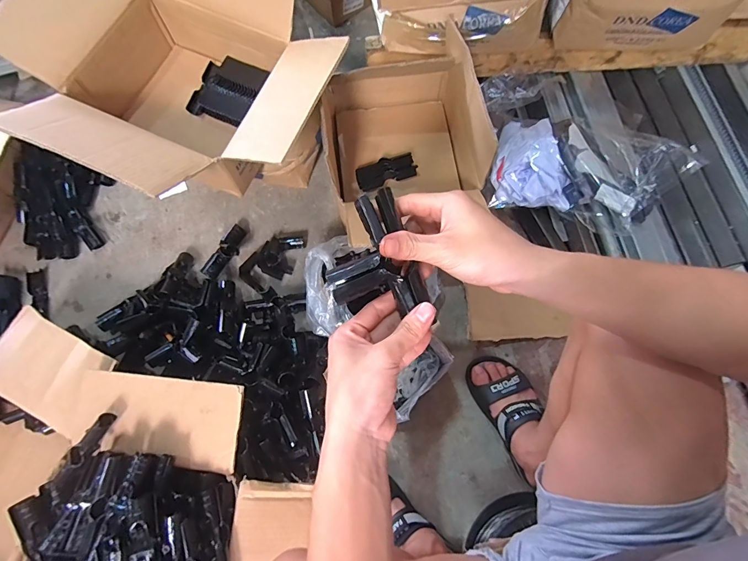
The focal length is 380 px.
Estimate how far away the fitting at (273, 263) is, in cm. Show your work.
Endpoints: (247, 285), (307, 232)
Physical span ≈ 17.3 cm
Apparent span = √((307 − 247)² + (285 − 232)²) = 80 px
Depth = focal length × physical span ÷ apparent span = 380 × 17.3 ÷ 80 = 82.2 cm
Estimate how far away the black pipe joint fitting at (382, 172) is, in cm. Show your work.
Endpoints: (356, 182), (414, 162)
Physical span ≈ 13.7 cm
Apparent span = √((414 − 356)² + (182 − 162)²) = 61 px
Depth = focal length × physical span ÷ apparent span = 380 × 13.7 ÷ 61 = 85.3 cm
